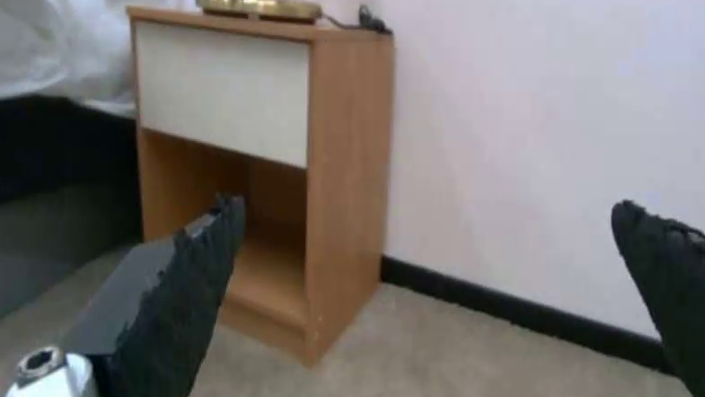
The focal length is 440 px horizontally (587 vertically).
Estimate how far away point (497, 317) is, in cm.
97.6
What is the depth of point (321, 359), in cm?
80.8
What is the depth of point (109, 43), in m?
0.780
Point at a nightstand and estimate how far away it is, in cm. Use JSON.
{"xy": [269, 112], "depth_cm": 70.4}
